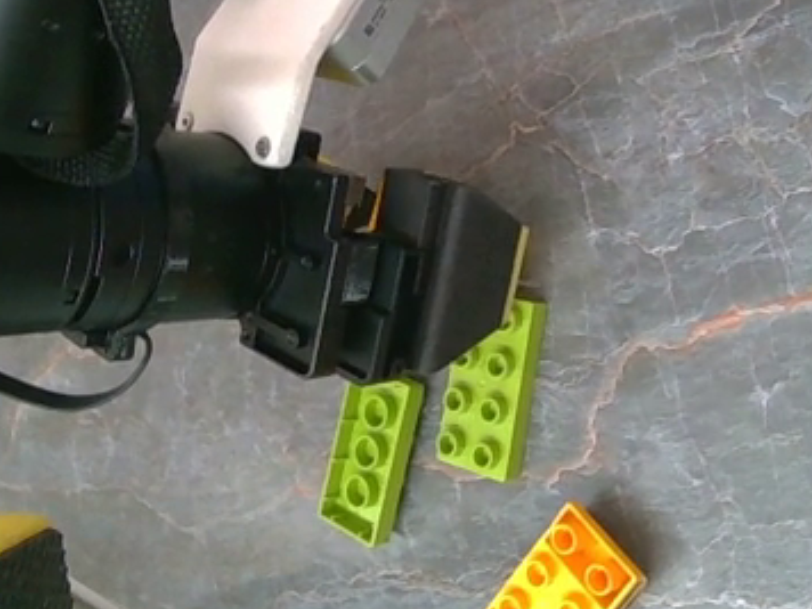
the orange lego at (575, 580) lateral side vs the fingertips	right
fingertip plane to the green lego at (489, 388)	19.1 centimeters
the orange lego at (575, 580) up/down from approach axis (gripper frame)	down by 15.1 centimeters
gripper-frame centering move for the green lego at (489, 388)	right by 0.1 centimeters, down by 12.1 centimeters
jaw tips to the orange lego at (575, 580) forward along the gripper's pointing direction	13.2 centimeters
